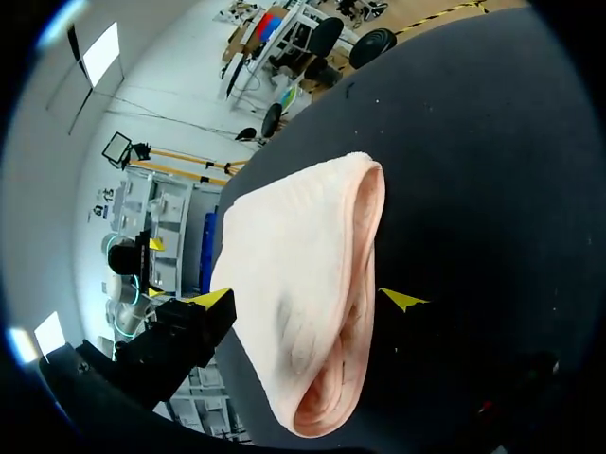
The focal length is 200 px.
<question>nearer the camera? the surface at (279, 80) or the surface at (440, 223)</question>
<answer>the surface at (440, 223)</answer>
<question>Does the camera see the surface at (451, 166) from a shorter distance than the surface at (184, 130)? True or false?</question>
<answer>true</answer>
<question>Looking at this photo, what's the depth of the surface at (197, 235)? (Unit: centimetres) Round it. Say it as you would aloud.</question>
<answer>two hundred seven centimetres</answer>
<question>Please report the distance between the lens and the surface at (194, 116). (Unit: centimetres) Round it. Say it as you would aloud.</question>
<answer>one hundred ninety-one centimetres</answer>
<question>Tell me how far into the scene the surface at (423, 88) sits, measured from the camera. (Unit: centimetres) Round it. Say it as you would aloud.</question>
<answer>ten centimetres</answer>
